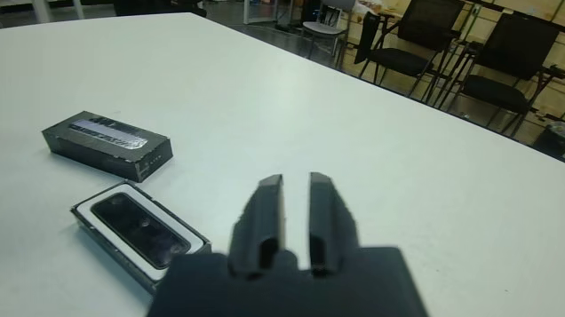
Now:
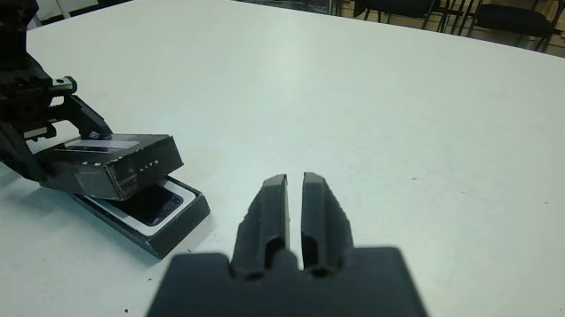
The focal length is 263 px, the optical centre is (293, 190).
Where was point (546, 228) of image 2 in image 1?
[500, 314]
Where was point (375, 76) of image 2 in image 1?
[371, 142]
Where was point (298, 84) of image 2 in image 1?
[302, 137]
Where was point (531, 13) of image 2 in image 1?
[512, 90]
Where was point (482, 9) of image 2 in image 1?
[470, 79]
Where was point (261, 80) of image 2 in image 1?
[270, 126]
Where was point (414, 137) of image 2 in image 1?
[399, 208]
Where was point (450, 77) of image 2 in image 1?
[435, 155]
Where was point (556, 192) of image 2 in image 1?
[512, 281]
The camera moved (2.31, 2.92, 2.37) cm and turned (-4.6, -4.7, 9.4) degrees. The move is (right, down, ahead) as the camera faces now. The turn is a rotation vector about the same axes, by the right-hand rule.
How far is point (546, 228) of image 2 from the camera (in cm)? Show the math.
Match in image 1: (500, 314)
Lens distortion: small
With the camera's turn undone = (500, 314) rotated by (4.6, 4.7, -9.4) degrees = (547, 259)
Parallax in y = 259 − 228 = 31 px
Pixels from centre = 259 − 190 = 69 px
Depth = (focal length × move down − pixels from centre × move ahead) ÷ parallax = (263 × 2.92 − 69 × 2.37) ÷ 31 = (767.96 − 163.53) ÷ 31 = 604.43 ÷ 31 = 19.5 cm
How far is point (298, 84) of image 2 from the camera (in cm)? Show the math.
Match in image 1: (302, 137)
Lens distortion: small
With the camera's turn undone = (302, 137) rotated by (4.6, 4.7, -9.4) degrees = (313, 112)
Parallax in y = 112 − 84 = 28 px
Pixels from centre = 112 − 190 = -78 px
Depth = (focal length × move down − pixels from centre × move ahead) ÷ parallax = (263 × 2.92 − (-78) × 2.37) ÷ 28 = (767.96 − (-184.86)) ÷ 28 = 952.82 ÷ 28 = 34.0 cm
